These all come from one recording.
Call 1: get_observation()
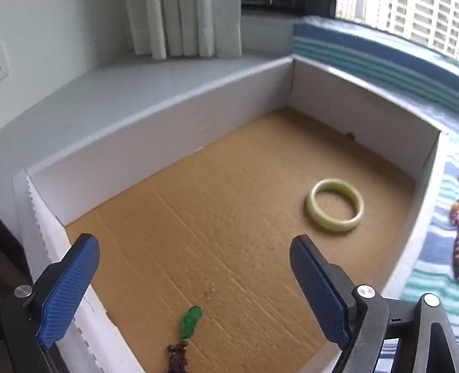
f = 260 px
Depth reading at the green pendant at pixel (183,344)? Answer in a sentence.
The camera is separated from the green pendant at pixel (183,344) by 7.8 in.

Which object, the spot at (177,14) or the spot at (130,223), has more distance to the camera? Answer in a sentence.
Between the spot at (177,14) and the spot at (130,223), the greater distance from the camera belongs to the spot at (177,14).

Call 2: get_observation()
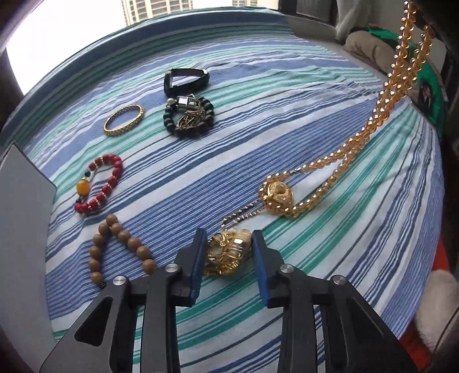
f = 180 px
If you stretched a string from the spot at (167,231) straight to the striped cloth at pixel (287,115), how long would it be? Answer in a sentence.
Taking depth into account, the spot at (167,231) and the striped cloth at pixel (287,115) are 7.5 in apart.

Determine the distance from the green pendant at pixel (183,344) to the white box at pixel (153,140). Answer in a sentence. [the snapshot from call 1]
The estimated distance from the white box at pixel (153,140) to the green pendant at pixel (183,344) is 9.1 in.

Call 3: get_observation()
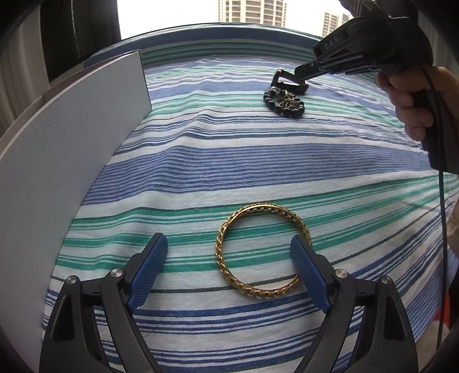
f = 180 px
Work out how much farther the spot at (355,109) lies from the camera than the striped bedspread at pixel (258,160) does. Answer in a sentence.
With the striped bedspread at pixel (258,160) set to zero depth, the spot at (355,109) sits at 3.9 in.

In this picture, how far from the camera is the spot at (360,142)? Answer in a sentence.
The spot at (360,142) lies at roughly 7.7 in from the camera.

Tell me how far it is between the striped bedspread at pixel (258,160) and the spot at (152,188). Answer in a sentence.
Between the striped bedspread at pixel (258,160) and the spot at (152,188), the distance is 3.9 in.

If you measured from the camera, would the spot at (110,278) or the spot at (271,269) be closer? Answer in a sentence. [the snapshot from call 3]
The spot at (110,278) and the spot at (271,269) differ in depth, and the closer of them is the spot at (110,278).

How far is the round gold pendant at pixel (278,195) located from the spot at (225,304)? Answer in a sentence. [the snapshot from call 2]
A straight line from the round gold pendant at pixel (278,195) to the spot at (225,304) would be 3.6 in long.

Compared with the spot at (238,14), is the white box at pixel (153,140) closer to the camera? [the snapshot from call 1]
yep

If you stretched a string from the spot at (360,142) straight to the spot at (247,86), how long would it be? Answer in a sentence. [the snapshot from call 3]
The real-world distance between the spot at (360,142) and the spot at (247,86) is approximately 8.6 in.

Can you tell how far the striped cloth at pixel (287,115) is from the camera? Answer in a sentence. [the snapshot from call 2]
Along the camera's viewing axis, the striped cloth at pixel (287,115) is 7.9 in out.

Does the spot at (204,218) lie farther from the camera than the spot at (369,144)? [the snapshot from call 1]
nope

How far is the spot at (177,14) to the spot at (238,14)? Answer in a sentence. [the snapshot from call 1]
The spot at (238,14) lies at a distance from the spot at (177,14) of about 6.8 in.

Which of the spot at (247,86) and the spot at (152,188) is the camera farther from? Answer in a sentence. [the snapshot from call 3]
Between the spot at (247,86) and the spot at (152,188), the one lying at greater depth is the spot at (247,86).

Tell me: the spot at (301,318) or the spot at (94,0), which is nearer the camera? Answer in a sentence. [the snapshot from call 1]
Out of the spot at (301,318) and the spot at (94,0), closest to the camera is the spot at (301,318).

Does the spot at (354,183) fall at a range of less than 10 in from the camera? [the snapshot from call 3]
yep

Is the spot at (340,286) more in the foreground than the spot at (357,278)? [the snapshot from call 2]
yep

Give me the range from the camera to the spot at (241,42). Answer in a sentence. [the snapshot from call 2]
The camera sees the spot at (241,42) at a depth of 16.6 in.

